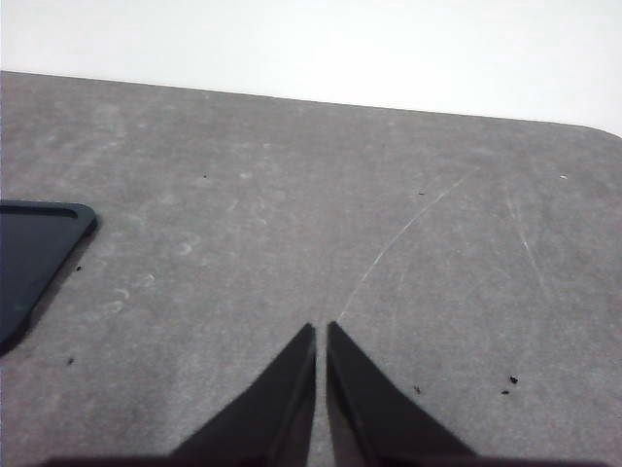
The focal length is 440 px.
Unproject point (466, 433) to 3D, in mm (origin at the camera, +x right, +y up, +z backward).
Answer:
(78, -107, -235)

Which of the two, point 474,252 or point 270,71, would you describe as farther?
point 270,71

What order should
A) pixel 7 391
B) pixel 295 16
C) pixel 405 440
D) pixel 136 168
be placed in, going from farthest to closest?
pixel 295 16 → pixel 136 168 → pixel 7 391 → pixel 405 440

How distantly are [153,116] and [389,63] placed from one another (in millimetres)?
353

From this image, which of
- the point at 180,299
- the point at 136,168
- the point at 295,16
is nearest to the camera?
the point at 180,299

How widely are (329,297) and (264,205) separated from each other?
0.442 ft

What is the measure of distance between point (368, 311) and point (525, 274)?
5.82 inches

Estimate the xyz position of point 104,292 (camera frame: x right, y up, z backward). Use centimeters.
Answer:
(-14.3, -4.0, -29.4)

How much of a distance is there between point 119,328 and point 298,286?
0.396ft

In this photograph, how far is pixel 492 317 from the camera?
31.3cm

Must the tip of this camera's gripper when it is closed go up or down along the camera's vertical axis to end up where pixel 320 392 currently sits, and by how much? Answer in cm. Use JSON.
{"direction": "down", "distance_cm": 6.0}

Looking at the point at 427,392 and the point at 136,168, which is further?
the point at 136,168

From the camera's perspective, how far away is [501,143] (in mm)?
625

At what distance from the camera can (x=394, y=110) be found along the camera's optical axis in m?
0.71

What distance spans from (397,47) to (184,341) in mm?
556

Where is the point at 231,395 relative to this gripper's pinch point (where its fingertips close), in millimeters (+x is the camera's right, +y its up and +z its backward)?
(-48, -59, -116)

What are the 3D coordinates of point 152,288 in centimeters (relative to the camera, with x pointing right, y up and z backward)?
(-11.4, -3.9, -30.2)

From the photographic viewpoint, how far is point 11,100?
1.845 ft

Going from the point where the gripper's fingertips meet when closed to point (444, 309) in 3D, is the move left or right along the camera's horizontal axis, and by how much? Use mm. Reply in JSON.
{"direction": "right", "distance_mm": 89}

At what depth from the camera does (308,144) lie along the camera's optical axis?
0.55 metres

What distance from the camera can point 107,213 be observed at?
372 millimetres

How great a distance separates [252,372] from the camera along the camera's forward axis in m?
0.25

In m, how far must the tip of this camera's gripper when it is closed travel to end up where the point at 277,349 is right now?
0.15

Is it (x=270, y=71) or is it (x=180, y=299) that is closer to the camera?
(x=180, y=299)

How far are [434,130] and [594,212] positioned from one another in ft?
0.81

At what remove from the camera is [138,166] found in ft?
1.47

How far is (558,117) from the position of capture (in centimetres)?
71.7
